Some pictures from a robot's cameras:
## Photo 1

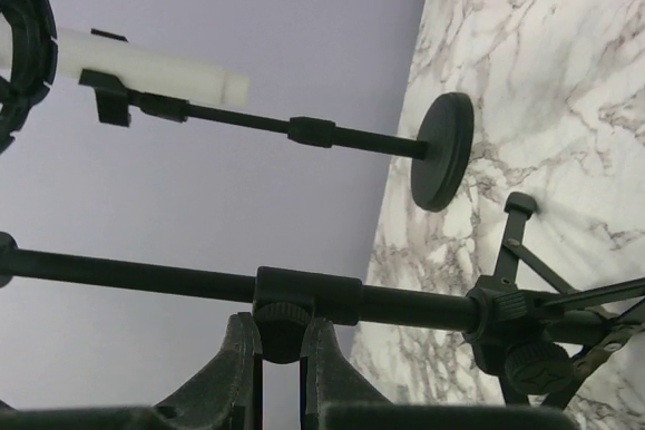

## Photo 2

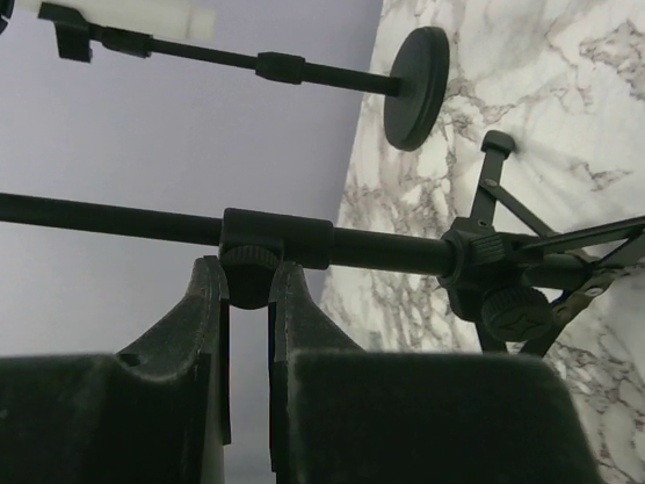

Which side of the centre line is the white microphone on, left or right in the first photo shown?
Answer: Left.
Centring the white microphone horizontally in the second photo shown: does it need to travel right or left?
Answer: Right.
